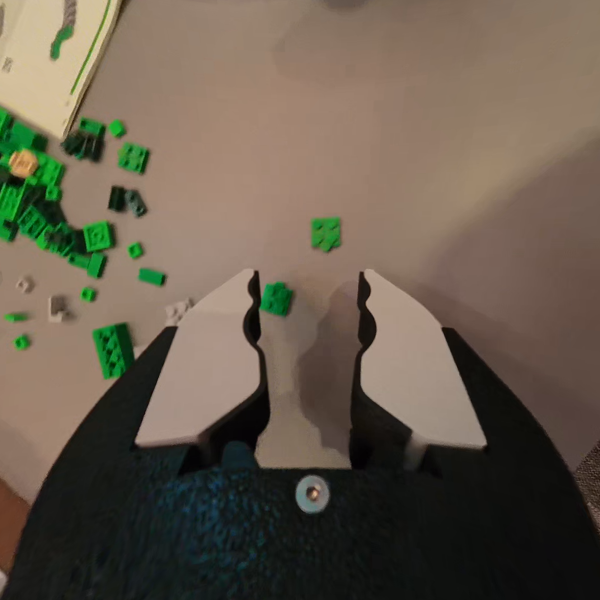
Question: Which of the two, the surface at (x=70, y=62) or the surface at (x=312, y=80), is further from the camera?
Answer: The surface at (x=70, y=62)

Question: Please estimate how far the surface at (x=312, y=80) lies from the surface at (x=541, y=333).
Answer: 18.3 centimetres

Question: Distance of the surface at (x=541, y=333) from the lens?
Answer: 14.4 centimetres

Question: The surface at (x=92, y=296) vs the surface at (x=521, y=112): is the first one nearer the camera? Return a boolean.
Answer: False

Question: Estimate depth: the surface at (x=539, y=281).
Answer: 14.3 centimetres

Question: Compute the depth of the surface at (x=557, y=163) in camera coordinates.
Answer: 13.8 centimetres

